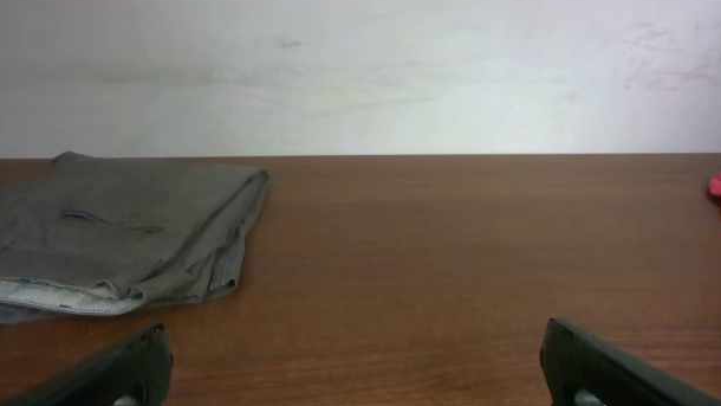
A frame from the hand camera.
As the crow flies, point (510,387) to the plain white painted wall located at (370,63) is 45.3 centimeters.
Of the pair point (329,47) and point (510,387), the one farther out is point (329,47).
The real-world distance between point (414,128) and point (270,66) is approximately 23.8 centimeters.
From where the picture was taken, the plain white painted wall located at (370,63) is about 56.2 centimeters away.
The depth of point (270,66) exceeds that of point (475,230) by 10.2 centimeters.
Point (329,47) and point (62,31) are 35.3 centimeters apart.
